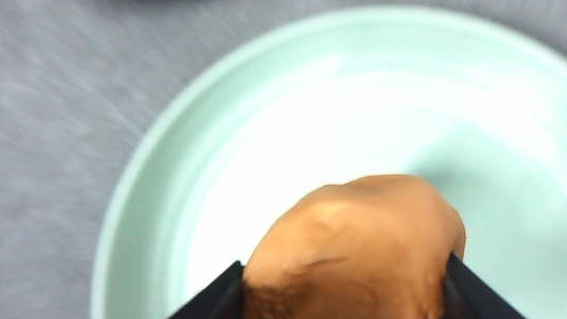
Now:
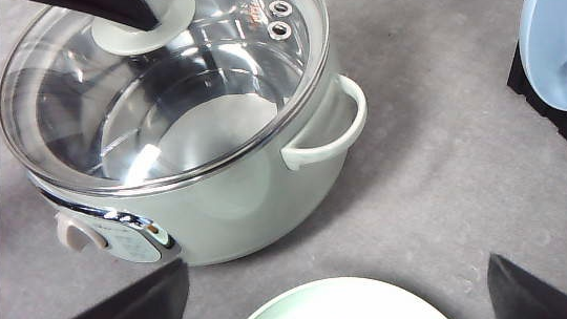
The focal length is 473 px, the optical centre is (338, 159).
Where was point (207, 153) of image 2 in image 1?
out of view
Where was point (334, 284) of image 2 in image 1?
[358, 25]
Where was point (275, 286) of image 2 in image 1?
[252, 35]
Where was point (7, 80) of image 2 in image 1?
out of view
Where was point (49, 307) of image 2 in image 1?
out of view
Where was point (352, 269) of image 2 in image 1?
[394, 2]
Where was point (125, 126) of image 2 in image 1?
out of view
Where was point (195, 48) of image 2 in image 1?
out of view
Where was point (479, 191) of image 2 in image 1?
out of view
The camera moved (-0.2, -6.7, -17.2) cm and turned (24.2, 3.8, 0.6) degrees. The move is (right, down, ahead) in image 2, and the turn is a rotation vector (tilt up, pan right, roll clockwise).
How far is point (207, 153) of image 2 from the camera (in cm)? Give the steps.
In image 1: out of view, so can't triangulate
Depth: about 41.9 cm
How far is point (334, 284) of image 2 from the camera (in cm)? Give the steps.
In image 1: (358, 25)
Lens distortion: small
With the camera's turn undone = (358, 25) rotated by (-24.2, -3.8, -0.6) degrees = (326, 229)
Disparity in y = 229 - 284 = -55 px
Pixels from centre = 229 - 159 = 70 px
Depth = (focal length * move down - pixels from centre * move ahead) / disparity = (473 * (-6.7) - 70 * (-17.2)) / (-55) = (-3169.1 - (-1204)) / (-55) = -1965.1 / (-55) = 35.7 cm
